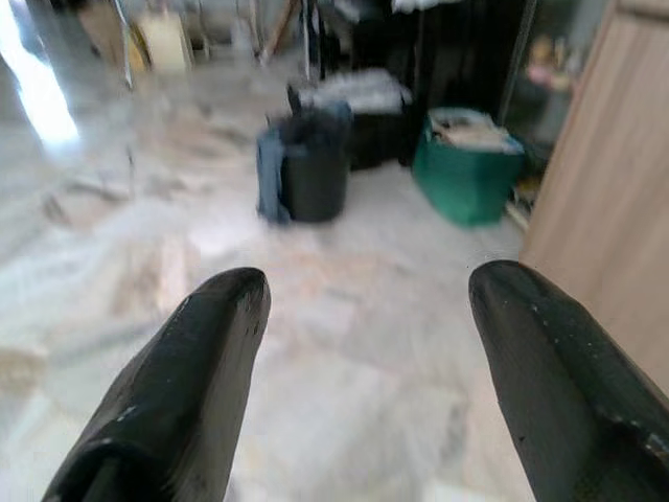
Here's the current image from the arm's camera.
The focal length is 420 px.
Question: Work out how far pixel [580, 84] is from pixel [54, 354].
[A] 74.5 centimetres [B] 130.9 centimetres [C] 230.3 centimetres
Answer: B

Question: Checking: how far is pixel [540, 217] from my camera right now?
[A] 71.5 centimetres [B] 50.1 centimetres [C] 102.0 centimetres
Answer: C

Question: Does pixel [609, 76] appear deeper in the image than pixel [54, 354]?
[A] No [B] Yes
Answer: A

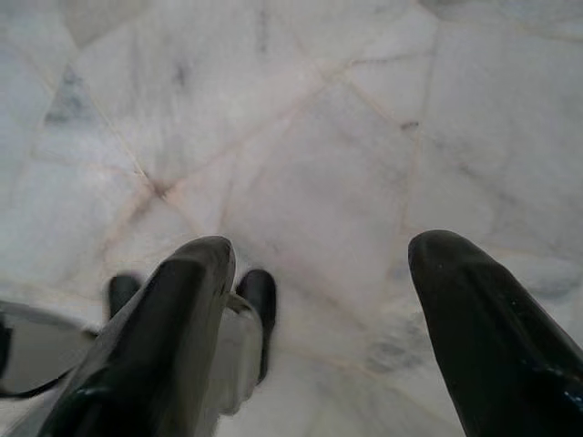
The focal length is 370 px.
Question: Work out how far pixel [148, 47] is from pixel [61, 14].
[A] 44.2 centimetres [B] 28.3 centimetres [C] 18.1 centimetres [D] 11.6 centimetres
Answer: C

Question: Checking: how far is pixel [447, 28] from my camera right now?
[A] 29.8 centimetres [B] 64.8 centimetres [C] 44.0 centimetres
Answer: B

